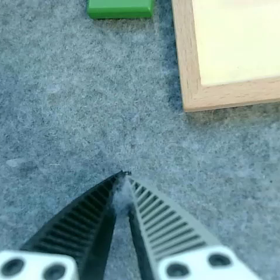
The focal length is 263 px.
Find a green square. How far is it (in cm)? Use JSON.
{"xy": [119, 9], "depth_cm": 13.9}
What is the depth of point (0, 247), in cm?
14.8
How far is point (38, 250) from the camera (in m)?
0.081
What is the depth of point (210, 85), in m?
0.126
